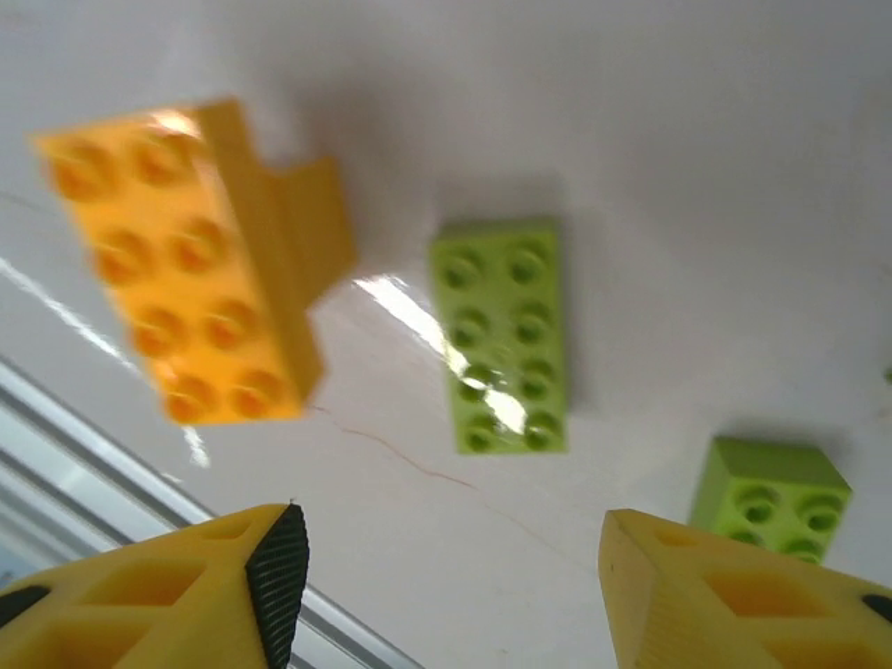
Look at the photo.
the long lime green studded brick at pixel (501, 339) actual length (centimetres) = 6.4
the long lime green studded brick at pixel (501, 339) real width (centimetres) = 3.0
true length of the long orange studded brick at pixel (197, 266) (centimetres) = 6.1
the long orange studded brick at pixel (197, 266) width across (centimetres) = 3.8
the long lime green studded brick at pixel (501, 339) depth from viewpoint (centimetres) = 14.1
nearer item, the square lime green studded brick at pixel (770, 503) vs the long orange studded brick at pixel (197, 266) = long orange studded brick
